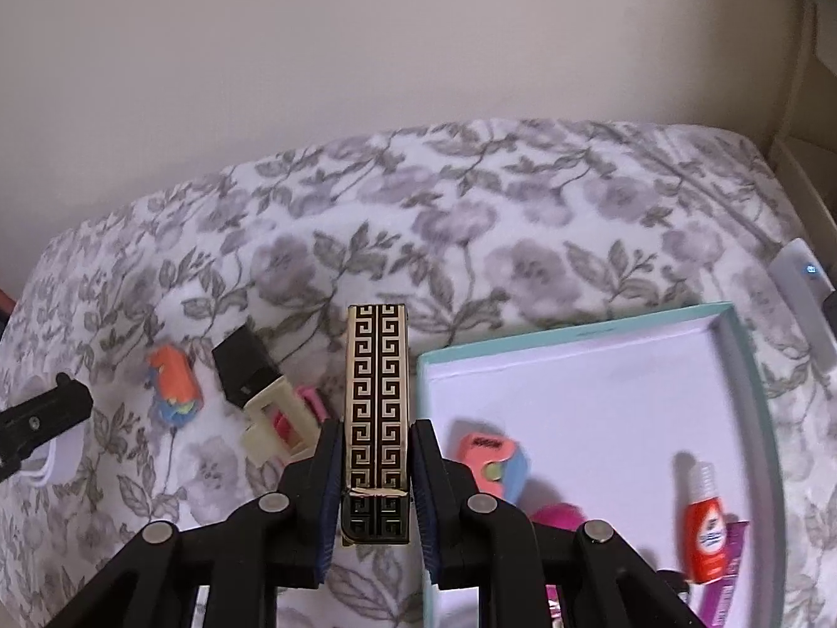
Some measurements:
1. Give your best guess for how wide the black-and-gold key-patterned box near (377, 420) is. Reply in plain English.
The real width of the black-and-gold key-patterned box near (377, 420) is roughly 2.0 cm.
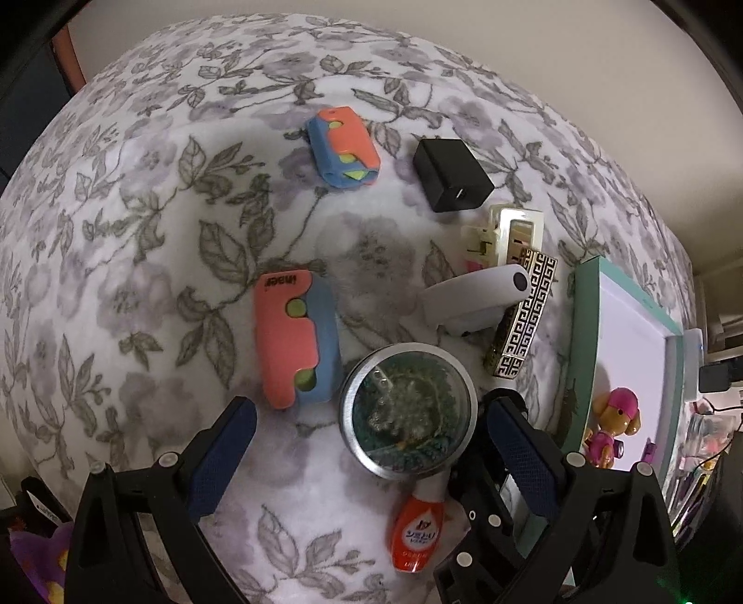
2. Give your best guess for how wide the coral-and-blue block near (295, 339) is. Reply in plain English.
The real width of the coral-and-blue block near (295, 339) is roughly 4.3 cm.
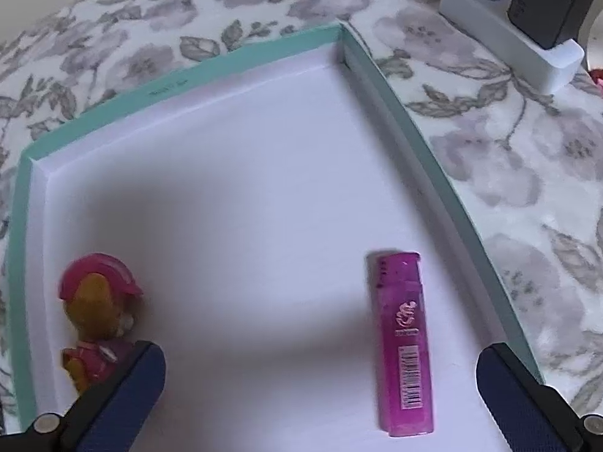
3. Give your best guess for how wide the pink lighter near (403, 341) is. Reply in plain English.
The real width of the pink lighter near (403, 341) is roughly 2.1 cm.
